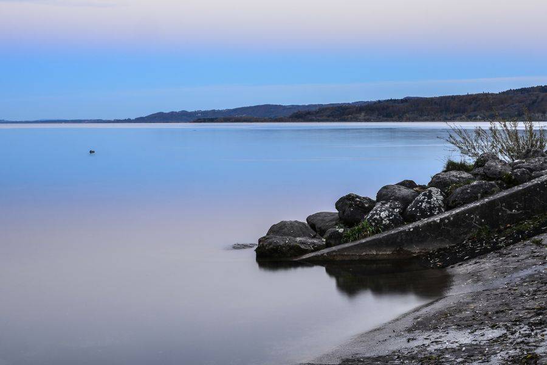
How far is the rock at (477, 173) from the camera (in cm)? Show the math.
Endpoints: (469, 173), (484, 173)
Real size ≈ 31.7 cm
Size in the image = 484 - 469 = 15 px
Focal length ≈ 620 px
Depth = focal length × real size / size in the image = 620 × 31.7 / 15 = 1310.3 cm
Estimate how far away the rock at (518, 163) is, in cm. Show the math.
Endpoints: (510, 165), (527, 163)
Real size ≈ 38.4 cm
Size in the image = √((527 - 510)² + (165 - 163)²) = 17 px
Depth = focal length × real size / size in the image = 620 × 38.4 / 17 = 1400.5 cm
